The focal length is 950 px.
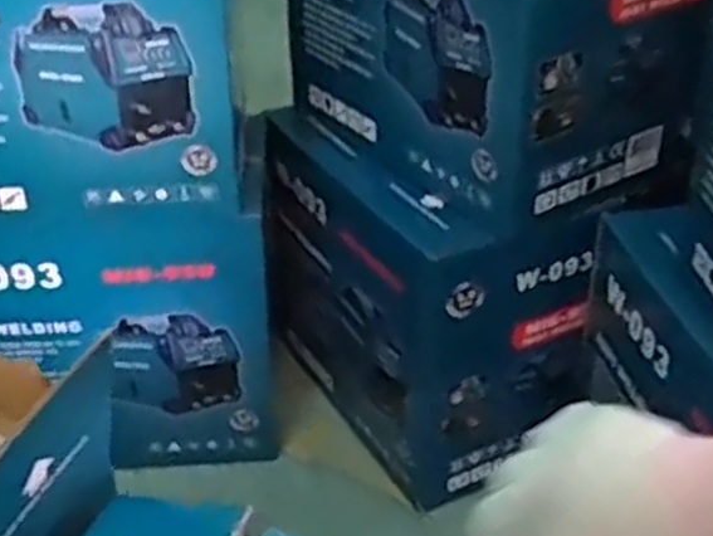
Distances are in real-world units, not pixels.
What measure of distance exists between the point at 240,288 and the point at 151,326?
110 millimetres

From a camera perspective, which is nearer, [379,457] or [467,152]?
[467,152]

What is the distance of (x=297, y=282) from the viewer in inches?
48.78

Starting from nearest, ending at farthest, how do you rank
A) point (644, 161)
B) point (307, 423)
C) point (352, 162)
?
point (644, 161) < point (352, 162) < point (307, 423)

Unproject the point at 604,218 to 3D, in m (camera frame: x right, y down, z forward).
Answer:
(0.254, -0.052, 0.987)

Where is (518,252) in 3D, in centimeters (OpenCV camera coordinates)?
(16.2, -1.6, 96.2)

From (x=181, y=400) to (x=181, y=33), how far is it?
1.455ft

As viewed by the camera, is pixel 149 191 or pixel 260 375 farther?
pixel 260 375

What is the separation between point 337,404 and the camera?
122.1 cm

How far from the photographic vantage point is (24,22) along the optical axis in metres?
0.846

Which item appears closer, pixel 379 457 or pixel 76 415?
pixel 76 415

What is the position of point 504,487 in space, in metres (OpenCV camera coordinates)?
(0.062, 0.092, 0.410)

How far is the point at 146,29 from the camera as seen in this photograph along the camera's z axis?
0.862 m

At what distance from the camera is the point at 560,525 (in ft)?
1.235

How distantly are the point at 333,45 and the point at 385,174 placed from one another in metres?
0.162

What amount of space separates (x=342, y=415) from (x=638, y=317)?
1.415ft

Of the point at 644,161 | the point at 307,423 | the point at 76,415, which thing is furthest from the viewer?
the point at 307,423

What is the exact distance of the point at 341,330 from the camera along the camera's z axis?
1.160m

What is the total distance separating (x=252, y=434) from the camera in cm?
115.3

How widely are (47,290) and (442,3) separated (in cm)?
51.1

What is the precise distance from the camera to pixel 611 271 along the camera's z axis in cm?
96.9

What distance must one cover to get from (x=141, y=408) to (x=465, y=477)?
0.383 metres

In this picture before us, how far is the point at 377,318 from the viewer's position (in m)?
1.060
